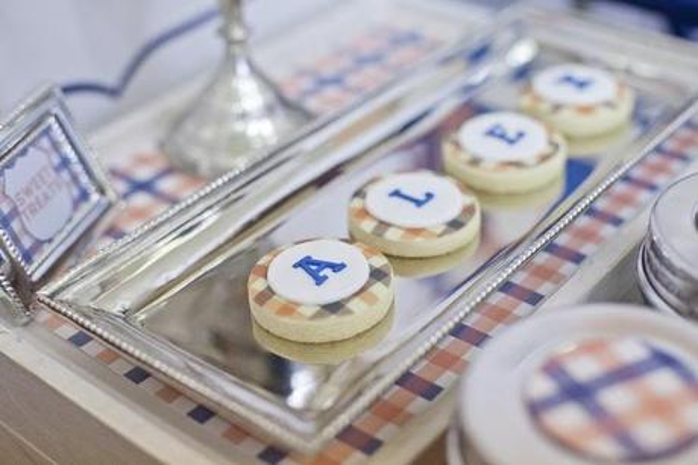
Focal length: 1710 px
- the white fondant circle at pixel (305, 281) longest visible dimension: 0.039 meters.
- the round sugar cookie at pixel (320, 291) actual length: 0.055 meters.
